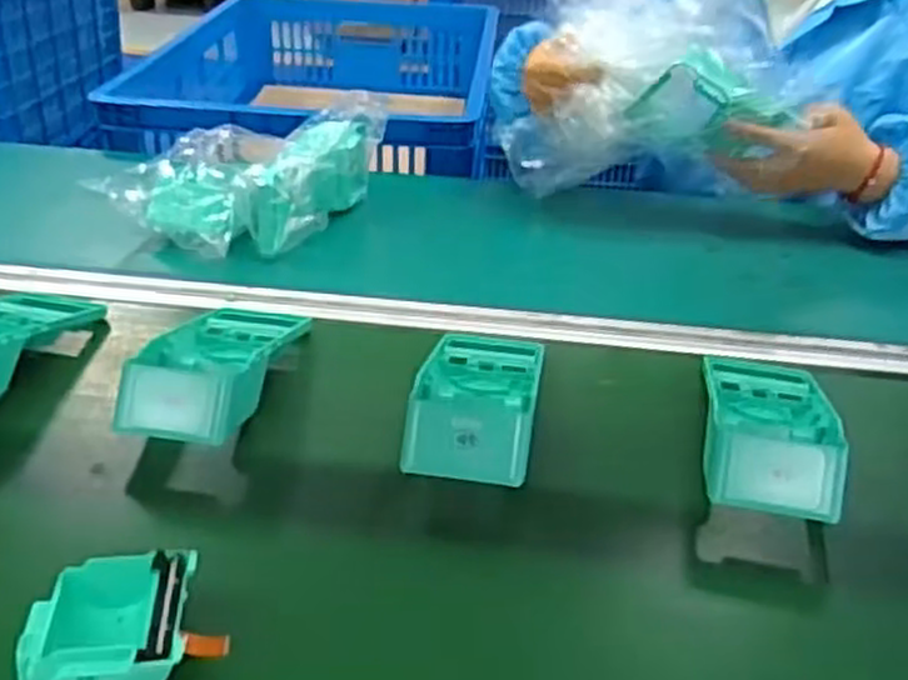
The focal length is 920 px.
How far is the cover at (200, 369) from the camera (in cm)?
67.2
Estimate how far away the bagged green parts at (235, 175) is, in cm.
92.2
